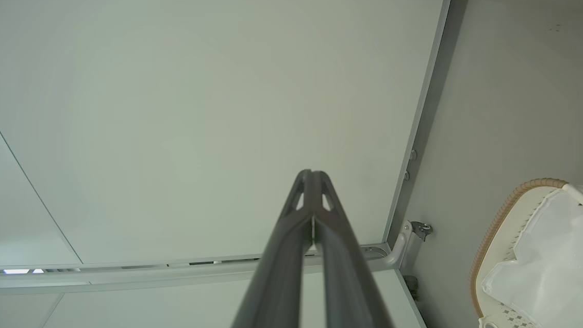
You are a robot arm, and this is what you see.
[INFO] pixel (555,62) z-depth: 42 cm
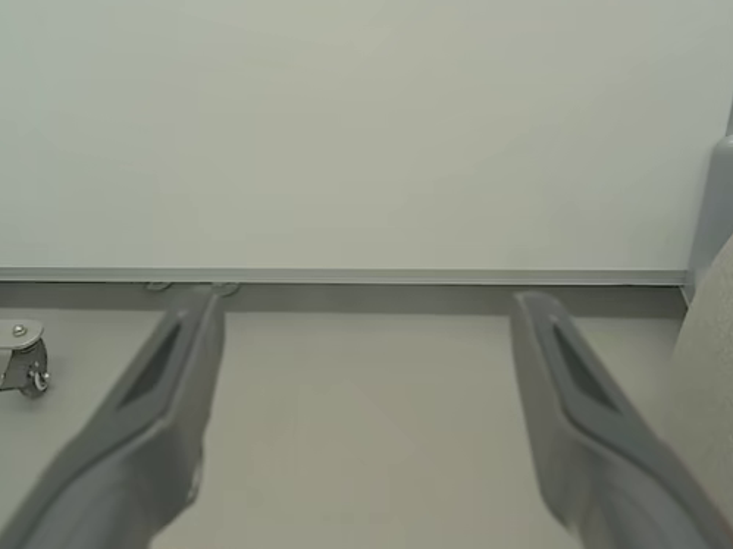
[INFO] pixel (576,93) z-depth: 72 cm
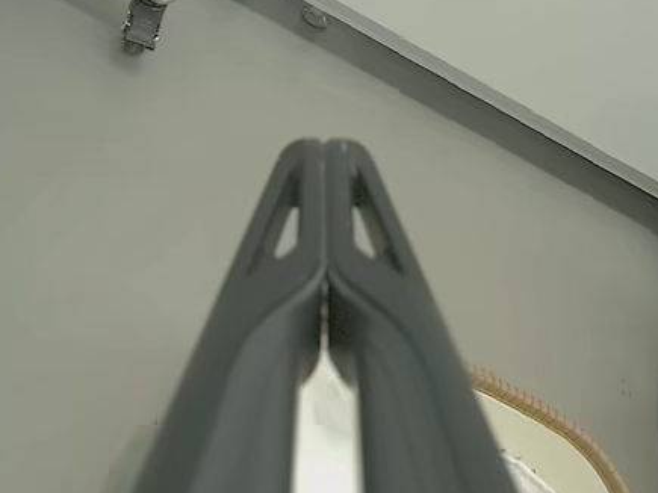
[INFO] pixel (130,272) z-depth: 62 cm
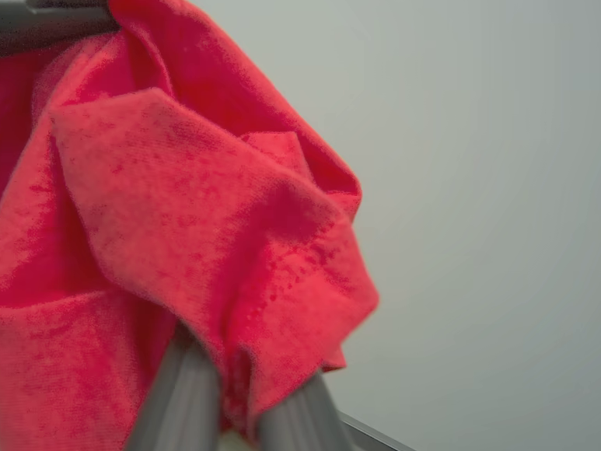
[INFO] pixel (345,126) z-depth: 65 cm
